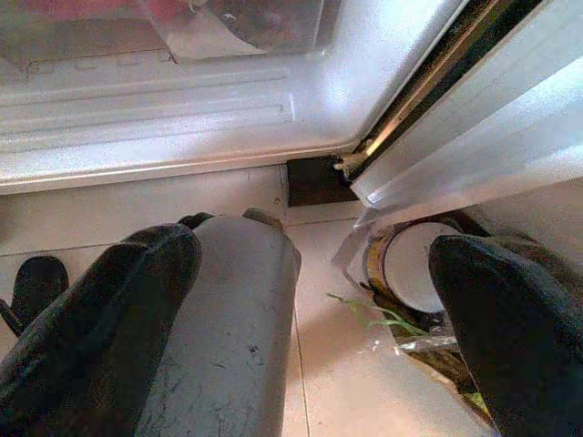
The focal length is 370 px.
- How far from the camera would you say pixel (61, 336) is (cm)? Roughly is fine.
- approximately 6 cm
- How much extra depth does pixel (184, 189) have over pixel (163, 338) (cm)? Roughly is fine.
- approximately 43 cm
- What distance separates pixel (184, 189) from pixel (163, 338) (cm)? Roughly is fine.
- approximately 45 cm
- How far from the camera would you say pixel (538, 79) is (cm)? Roughly is fine.
- approximately 16 cm
- Find the depth of pixel (52, 360). I need it in cm. Roughly is fine.
- approximately 6 cm
- What distance is there between pixel (69, 256) and pixel (52, 360) (cm)? Roughly is fine.
- approximately 56 cm
- In this image, which is closer: pixel (515, 397) or pixel (69, 256)?
- pixel (515, 397)
